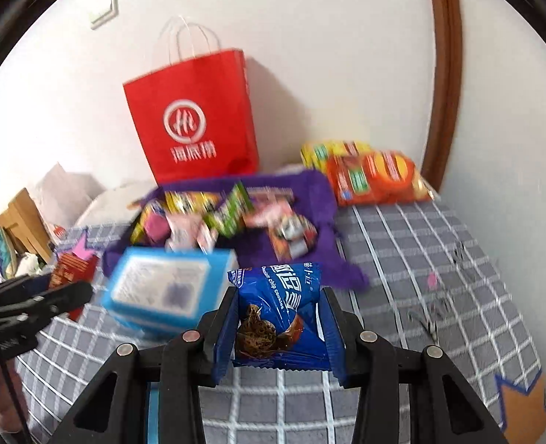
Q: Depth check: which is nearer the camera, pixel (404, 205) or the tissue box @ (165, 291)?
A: the tissue box @ (165, 291)
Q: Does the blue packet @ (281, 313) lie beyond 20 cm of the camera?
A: no
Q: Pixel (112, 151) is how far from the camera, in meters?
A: 0.50 m
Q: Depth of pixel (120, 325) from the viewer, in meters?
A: 0.23 m
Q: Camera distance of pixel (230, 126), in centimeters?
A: 38 cm
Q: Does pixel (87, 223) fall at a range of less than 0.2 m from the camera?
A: no
